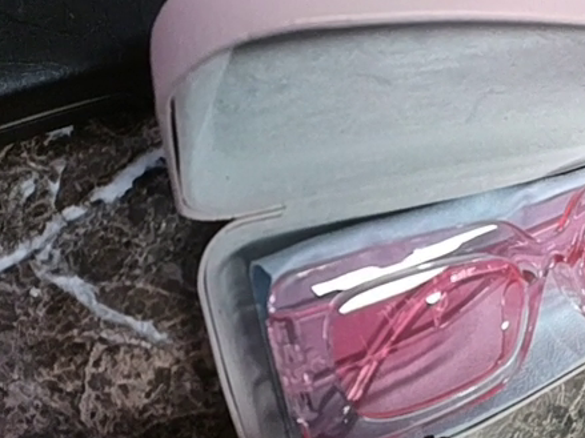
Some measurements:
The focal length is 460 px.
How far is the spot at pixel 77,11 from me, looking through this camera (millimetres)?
88 millimeters

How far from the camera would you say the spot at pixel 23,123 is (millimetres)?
99 millimeters

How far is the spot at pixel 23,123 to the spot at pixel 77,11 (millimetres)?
32 millimeters

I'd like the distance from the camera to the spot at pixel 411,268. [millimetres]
100 millimeters

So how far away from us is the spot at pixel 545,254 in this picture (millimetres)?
106 millimeters

